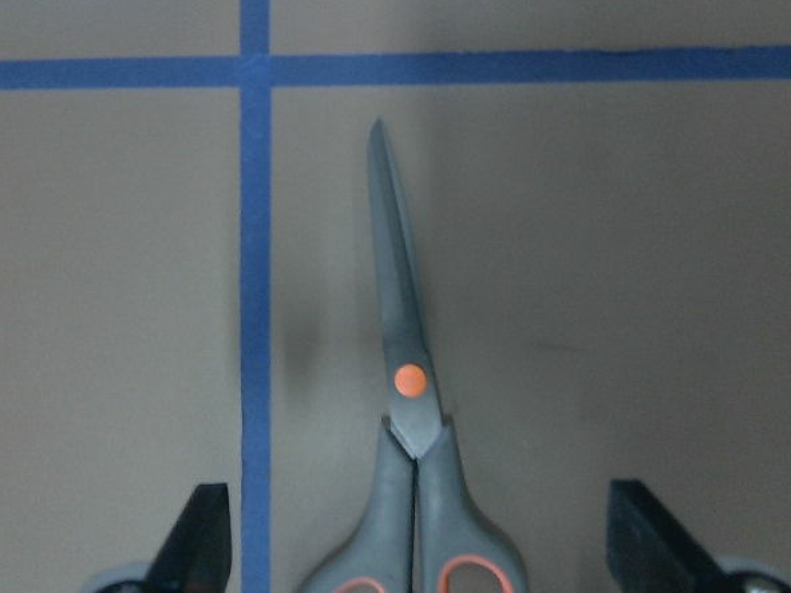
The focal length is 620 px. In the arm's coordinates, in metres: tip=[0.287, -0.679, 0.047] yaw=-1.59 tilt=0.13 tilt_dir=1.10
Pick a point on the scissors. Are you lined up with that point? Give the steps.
Scissors: at (406, 394)
Spot straight below the gripper: (419, 451)
Offset right in the picture ≈ -0.004 m
Offset up in the picture ≈ 0.018 m
Picture right, in the arm's axes = (cos(yaw), sin(yaw)) = (cos(-1.59), sin(-1.59)) = (-0.019, -1.000)
Picture up, in the arm's axes = (-sin(yaw), cos(yaw)) = (1.000, -0.019)
Move = offset right × picture right + offset up × picture up = -0.004 × (-0.019, -1.000) + 0.018 × (1.000, -0.019) = (0.018, 0.004) m
Goal = tip + move = (0.287, -0.679) + (0.018, 0.004) = (0.305, -0.675) m
Distance to move = √(0.018² + 0.004²) = 0.018 m
Lined up (within 0.02 m)? 0.018 < 0.02, so yes
